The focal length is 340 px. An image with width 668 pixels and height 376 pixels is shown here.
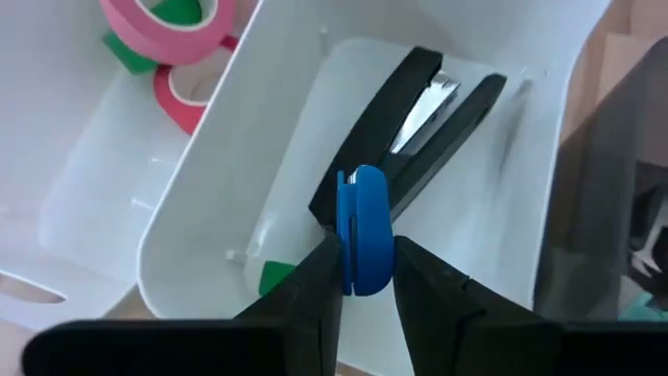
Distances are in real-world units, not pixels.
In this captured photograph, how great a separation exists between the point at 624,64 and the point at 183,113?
314 millimetres

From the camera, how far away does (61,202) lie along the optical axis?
0.219m

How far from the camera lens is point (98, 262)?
0.222m

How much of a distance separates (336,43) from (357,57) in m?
0.019

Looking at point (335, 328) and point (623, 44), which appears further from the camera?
point (623, 44)

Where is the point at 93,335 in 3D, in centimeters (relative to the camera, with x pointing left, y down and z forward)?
(2.6, 1.5, 3.5)

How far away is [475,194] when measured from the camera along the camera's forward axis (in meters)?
0.212

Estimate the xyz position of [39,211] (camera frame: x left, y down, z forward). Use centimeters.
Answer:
(18.9, 1.3, 21.2)

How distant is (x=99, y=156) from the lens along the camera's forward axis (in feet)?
0.791

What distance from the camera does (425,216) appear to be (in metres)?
0.216

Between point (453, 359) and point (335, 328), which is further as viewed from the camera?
point (335, 328)

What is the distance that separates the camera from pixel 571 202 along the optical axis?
21.4 cm

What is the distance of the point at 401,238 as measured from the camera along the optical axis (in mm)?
103

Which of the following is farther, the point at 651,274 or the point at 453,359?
the point at 651,274

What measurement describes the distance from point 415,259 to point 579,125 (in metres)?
0.219

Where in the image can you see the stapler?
(433,115)

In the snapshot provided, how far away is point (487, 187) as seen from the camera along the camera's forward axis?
21.1cm
